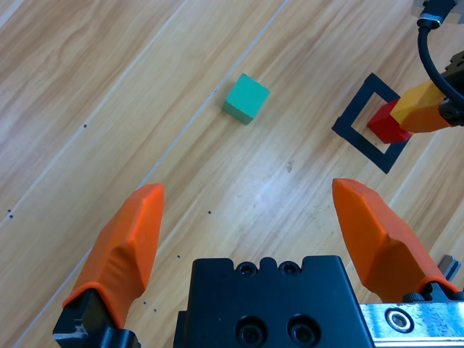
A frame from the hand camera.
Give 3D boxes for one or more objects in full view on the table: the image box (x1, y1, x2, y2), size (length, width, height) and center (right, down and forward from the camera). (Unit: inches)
- green cube: [223, 74, 270, 125]; [1.8, 1.6, 1.6]; [0.6, -3.5, 13.9] in

